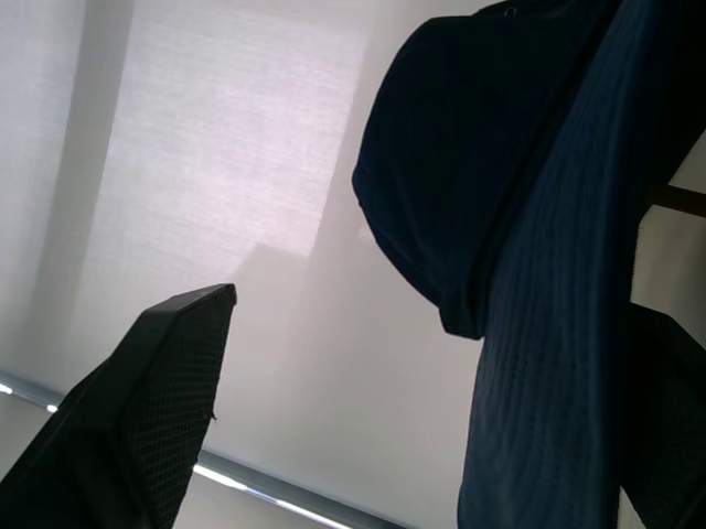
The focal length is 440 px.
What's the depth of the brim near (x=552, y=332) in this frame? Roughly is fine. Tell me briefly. 7 centimeters from the camera.
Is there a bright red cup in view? No, there is not.
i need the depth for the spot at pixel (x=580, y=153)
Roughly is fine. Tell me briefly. It's roughly 7 centimeters from the lens.
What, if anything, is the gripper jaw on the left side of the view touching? Nothing
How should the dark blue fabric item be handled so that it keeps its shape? Grip it gently, without crushing it.
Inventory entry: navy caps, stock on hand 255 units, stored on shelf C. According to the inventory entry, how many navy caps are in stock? 255 units
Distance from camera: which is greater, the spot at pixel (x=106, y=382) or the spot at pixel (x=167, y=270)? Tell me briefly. The spot at pixel (x=167, y=270) is the more distant one.
